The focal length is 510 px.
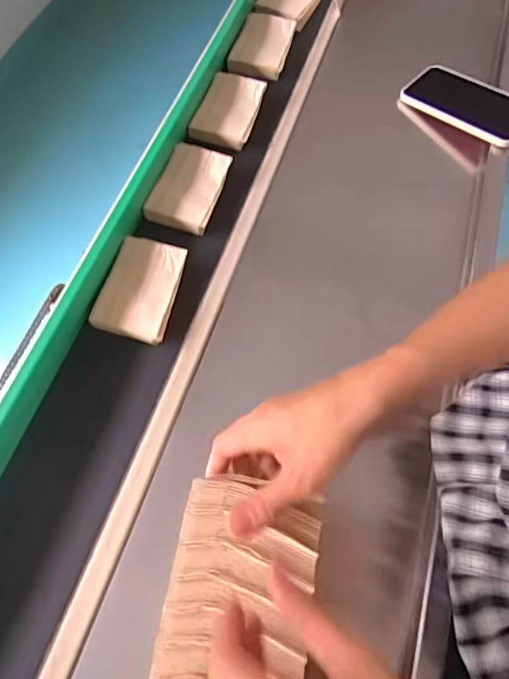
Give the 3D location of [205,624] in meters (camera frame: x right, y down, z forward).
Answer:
(-0.038, 0.184, 0.396)

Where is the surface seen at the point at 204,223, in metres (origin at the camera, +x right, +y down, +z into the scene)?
(-0.057, -0.135, 0.555)

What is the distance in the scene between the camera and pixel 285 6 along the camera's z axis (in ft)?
2.253

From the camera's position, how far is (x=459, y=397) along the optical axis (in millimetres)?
444

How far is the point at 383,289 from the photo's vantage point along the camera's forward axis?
1.211 m

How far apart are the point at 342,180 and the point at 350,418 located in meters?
0.758

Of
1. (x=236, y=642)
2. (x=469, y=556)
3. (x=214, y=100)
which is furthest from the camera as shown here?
(x=214, y=100)

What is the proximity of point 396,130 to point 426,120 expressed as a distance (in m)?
0.293

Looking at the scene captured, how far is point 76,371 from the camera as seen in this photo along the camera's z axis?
0.566 m

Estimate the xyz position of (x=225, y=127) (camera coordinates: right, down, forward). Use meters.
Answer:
(-0.037, -0.269, 0.601)

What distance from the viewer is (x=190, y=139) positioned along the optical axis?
2.021 feet

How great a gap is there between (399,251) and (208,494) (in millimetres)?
867

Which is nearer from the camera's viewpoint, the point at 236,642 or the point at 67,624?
the point at 236,642

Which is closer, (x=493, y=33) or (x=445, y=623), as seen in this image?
(x=445, y=623)

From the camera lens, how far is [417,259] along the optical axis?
3.796ft

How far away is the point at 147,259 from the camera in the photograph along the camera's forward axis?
537mm

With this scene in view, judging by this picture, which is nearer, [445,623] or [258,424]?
[258,424]

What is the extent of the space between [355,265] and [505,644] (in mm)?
874

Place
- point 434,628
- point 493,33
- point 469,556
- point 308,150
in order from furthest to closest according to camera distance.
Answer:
point 308,150 → point 493,33 → point 434,628 → point 469,556

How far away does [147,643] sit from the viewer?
695mm

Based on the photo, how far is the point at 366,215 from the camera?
1.096 m

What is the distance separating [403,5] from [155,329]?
0.692 metres

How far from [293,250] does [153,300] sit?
0.674 m
